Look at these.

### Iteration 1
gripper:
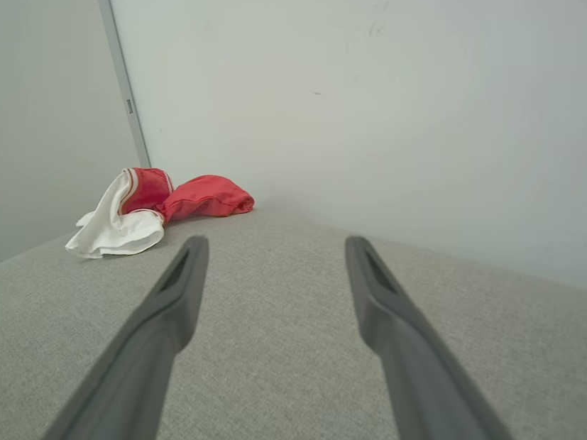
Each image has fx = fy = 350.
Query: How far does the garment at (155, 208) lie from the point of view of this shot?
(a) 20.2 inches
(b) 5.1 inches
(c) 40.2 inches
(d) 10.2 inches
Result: (a)

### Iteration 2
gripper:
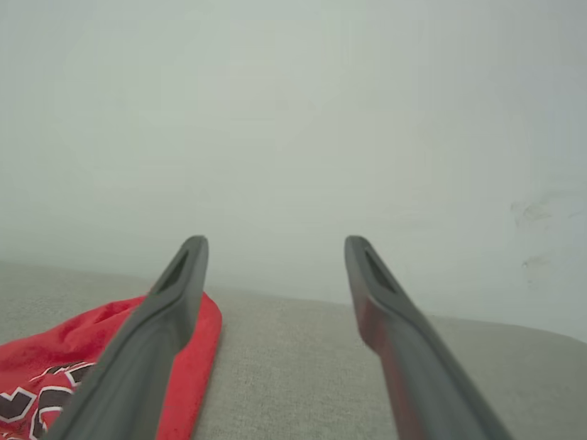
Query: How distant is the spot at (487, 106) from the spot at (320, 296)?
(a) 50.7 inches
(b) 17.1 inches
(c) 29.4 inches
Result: (b)
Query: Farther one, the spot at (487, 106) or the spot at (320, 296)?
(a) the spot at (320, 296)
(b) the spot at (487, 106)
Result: (a)
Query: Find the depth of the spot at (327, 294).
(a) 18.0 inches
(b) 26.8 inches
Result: (b)
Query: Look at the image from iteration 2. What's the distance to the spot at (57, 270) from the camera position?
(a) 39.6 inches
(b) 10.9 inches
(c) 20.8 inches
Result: (c)
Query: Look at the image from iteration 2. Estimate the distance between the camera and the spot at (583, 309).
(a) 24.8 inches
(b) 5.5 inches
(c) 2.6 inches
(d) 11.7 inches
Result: (a)
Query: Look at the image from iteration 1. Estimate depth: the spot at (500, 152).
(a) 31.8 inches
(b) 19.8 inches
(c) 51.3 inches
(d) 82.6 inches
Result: (b)
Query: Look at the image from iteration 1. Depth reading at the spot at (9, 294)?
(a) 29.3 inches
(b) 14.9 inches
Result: (b)
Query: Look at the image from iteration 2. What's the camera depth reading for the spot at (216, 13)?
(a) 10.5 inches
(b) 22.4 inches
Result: (b)
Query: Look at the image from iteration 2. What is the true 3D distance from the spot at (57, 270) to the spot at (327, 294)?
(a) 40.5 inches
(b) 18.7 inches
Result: (b)
